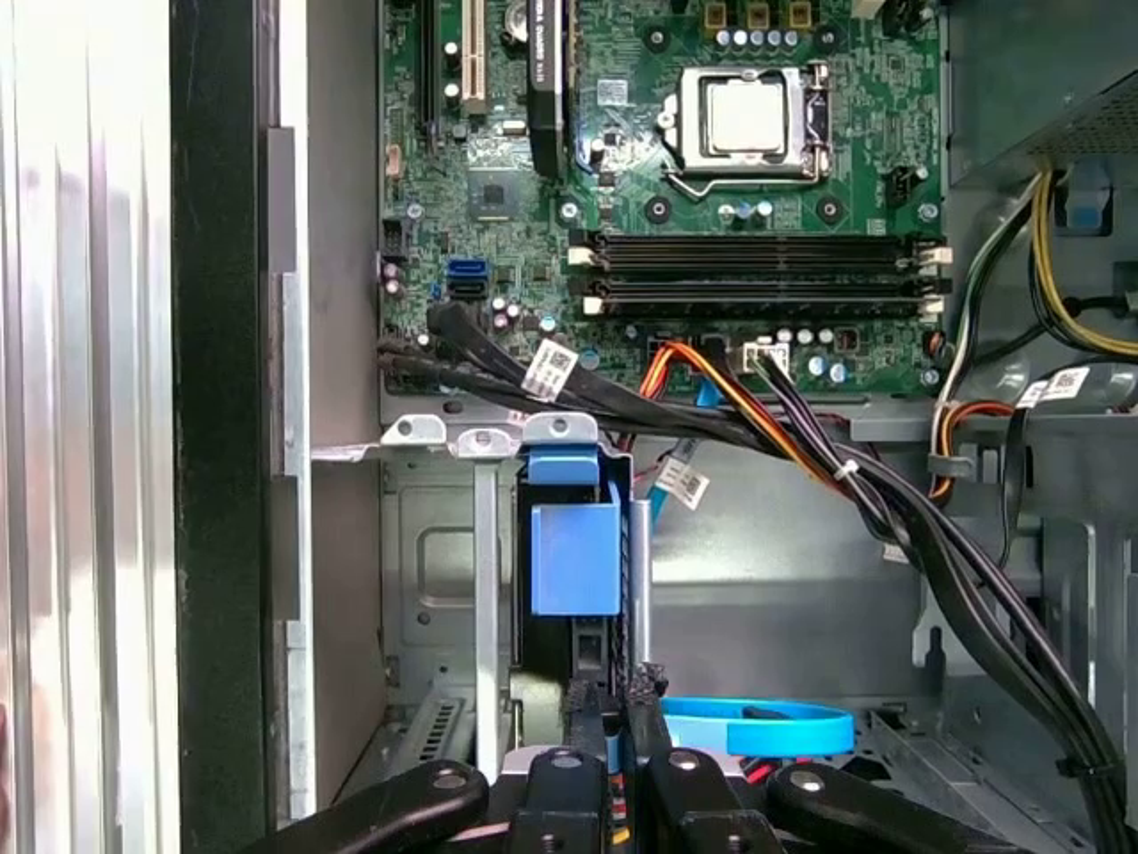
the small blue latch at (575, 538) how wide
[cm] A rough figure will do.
2 cm
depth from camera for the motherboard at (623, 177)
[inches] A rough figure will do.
12 in
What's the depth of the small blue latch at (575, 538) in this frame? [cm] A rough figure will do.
17 cm
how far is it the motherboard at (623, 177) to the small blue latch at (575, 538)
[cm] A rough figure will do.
20 cm
